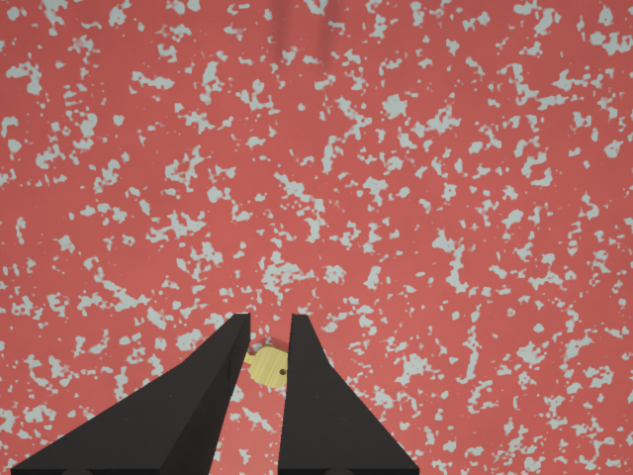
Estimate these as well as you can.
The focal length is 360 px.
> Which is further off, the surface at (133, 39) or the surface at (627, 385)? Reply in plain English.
The surface at (627, 385) is further.
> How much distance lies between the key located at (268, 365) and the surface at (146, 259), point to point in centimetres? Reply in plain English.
About 9.1 cm.
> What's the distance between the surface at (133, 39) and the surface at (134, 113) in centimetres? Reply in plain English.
Close to 3.7 cm.
